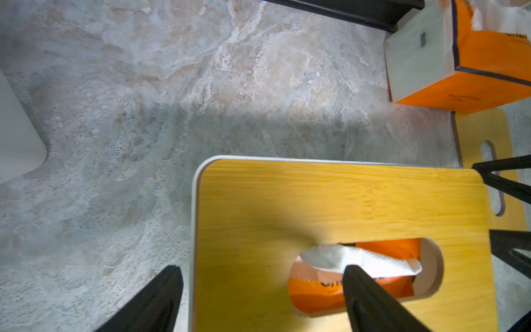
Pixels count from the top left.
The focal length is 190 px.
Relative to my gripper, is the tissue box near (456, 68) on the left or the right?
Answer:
Right
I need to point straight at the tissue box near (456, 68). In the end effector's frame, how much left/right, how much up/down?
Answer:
Right 7.6 inches; up 3.5 inches
